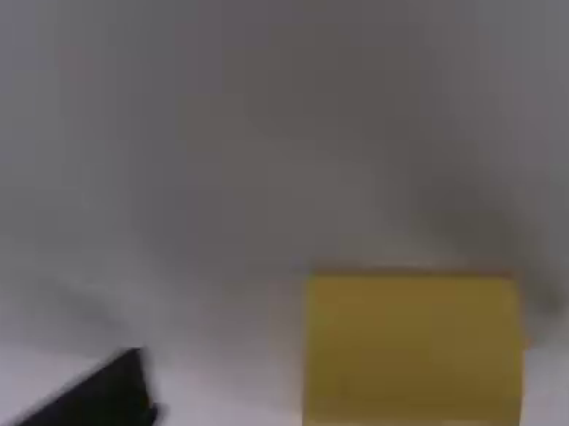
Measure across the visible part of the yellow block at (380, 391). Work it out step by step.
True size ≈ 3.1 cm
Edges: (304, 391), (523, 391)
Size in pixels = 523 − 304 = 219 px
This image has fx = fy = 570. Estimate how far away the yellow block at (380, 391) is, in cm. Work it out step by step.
Distance = focal length × true size / size in pixels = 570 × 3.1 / 219 = 8.1 cm
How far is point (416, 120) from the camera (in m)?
0.068
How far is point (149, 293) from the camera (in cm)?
8.9
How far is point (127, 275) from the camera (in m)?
0.086
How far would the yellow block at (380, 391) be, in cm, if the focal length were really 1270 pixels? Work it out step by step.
Distance = focal length × true size / size in pixels = 1270 × 3.1 / 219 = 18.0 cm
